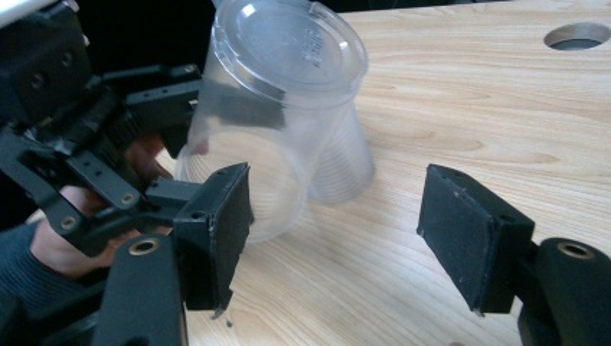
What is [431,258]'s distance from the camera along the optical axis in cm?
21.3

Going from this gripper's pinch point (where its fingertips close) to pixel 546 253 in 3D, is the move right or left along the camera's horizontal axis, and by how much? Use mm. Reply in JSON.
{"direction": "right", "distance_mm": 40}

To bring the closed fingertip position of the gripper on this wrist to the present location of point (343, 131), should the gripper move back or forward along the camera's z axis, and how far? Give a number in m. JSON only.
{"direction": "forward", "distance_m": 0.120}

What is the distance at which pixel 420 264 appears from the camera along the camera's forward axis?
213 millimetres

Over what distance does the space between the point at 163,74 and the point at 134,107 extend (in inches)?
1.11

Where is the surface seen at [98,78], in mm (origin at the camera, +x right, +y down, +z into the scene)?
(-120, -54, 180)

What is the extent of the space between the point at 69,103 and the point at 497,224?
0.193 m

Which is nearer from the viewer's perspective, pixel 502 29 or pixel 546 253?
pixel 546 253

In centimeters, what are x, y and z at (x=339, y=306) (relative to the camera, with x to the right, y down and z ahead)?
(2.4, 9.2, 21.4)

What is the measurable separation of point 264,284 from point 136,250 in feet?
0.644

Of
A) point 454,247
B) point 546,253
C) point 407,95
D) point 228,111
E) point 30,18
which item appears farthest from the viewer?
point 407,95

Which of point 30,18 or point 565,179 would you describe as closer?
point 30,18

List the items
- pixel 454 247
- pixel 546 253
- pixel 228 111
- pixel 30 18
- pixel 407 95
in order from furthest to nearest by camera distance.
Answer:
pixel 407 95, pixel 30 18, pixel 228 111, pixel 454 247, pixel 546 253

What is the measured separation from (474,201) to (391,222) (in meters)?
0.173

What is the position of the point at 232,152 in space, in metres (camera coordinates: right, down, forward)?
(-0.027, -0.008, 0.119)

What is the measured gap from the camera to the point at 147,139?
0.199 metres

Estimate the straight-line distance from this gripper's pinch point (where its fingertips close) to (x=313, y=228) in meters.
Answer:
0.160

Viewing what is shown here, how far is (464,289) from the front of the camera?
0.259ft

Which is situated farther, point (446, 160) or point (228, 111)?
point (446, 160)

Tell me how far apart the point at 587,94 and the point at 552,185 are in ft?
0.334

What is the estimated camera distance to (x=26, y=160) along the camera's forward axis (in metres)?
0.140

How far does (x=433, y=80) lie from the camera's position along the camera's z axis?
341 mm

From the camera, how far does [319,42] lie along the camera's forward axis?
0.330 feet

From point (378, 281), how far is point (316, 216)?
0.261ft

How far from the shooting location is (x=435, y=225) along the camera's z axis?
0.093 meters

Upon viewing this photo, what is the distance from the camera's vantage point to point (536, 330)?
0.062m

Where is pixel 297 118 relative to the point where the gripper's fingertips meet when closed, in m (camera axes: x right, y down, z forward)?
(-0.011, -0.024, -0.013)
